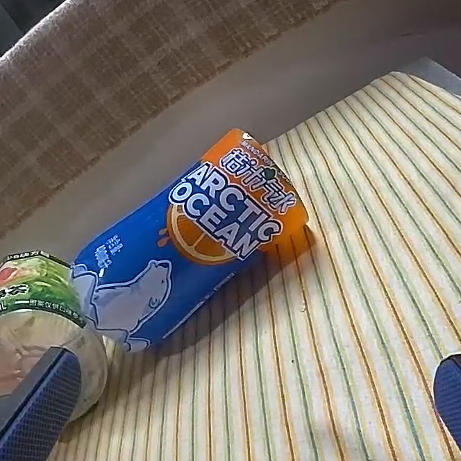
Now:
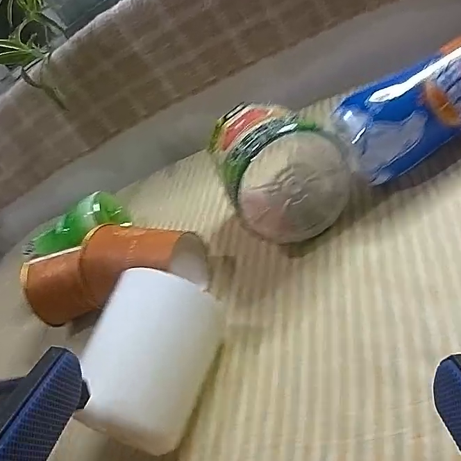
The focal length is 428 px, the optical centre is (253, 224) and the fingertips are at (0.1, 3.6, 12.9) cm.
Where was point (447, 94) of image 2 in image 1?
[202, 221]
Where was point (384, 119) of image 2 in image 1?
[111, 280]
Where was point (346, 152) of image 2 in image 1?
[83, 323]
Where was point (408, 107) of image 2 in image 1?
[143, 257]
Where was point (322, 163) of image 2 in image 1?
[56, 340]
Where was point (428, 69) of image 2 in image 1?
[178, 189]
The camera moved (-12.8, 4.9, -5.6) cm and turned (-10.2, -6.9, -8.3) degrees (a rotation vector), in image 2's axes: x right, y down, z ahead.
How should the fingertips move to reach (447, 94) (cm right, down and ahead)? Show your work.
In image 1: (202, 221)
Lens distortion: too large to triangulate
Estimated depth ≈ 25.8 cm
Right of the camera ≈ 13.1 cm
Down from the camera ≈ -8.8 cm
Offset = (right, down, depth) - fingertips = (13.1, -8.8, 25.8) - (0.1, 3.6, 12.9) = (13.0, -12.4, 12.9) cm
Between the fingers? no
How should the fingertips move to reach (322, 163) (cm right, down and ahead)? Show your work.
In image 1: (56, 340)
Lens distortion: too large to triangulate
Estimated depth ≈ 27.1 cm
Right of the camera = (x - centre x) * depth / focal length = (322 - 253) * 27.1 / 428 = 4.4 cm
Down from the camera = (y - centre y) * depth / focal length = (163 - 224) * 27.1 / 428 = -3.9 cm
Offset = (right, down, depth) - fingertips = (4.4, -3.9, 27.1) - (0.1, 3.6, 12.9) = (4.3, -7.5, 14.2) cm
Between the fingers? no
